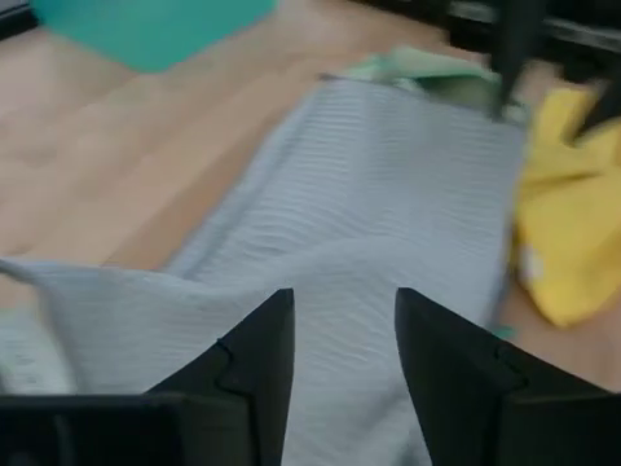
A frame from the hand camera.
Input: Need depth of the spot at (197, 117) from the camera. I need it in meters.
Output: 0.382m
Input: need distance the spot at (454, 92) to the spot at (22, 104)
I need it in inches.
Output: 15.8in
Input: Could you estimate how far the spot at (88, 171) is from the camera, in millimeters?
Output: 325mm
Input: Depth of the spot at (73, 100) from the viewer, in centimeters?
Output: 38.3cm
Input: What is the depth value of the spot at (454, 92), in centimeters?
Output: 41.0cm
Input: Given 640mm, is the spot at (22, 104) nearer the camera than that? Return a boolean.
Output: true
